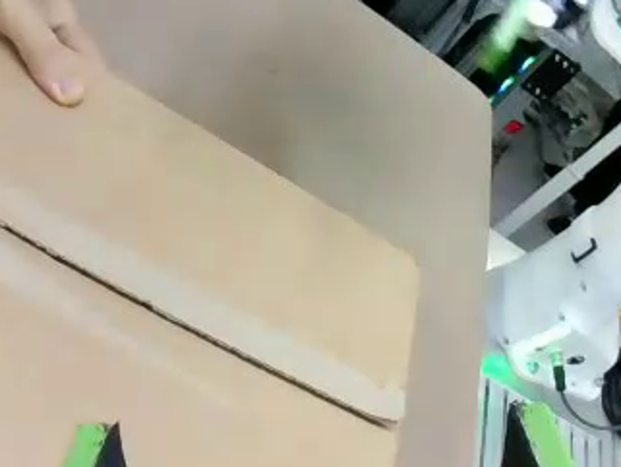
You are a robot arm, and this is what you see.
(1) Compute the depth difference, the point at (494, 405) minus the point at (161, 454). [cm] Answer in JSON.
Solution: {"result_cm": 47.6}
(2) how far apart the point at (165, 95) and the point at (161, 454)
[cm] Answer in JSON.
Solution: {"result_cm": 32.2}
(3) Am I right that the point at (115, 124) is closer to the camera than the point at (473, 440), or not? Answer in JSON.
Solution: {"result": true}
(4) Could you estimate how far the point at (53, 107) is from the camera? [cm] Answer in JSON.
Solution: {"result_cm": 33.2}
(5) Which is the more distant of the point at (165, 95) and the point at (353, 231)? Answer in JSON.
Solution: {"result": "point at (165, 95)"}
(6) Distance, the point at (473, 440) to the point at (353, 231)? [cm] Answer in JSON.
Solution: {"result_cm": 23.0}
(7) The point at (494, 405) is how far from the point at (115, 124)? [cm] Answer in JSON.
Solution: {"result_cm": 56.7}
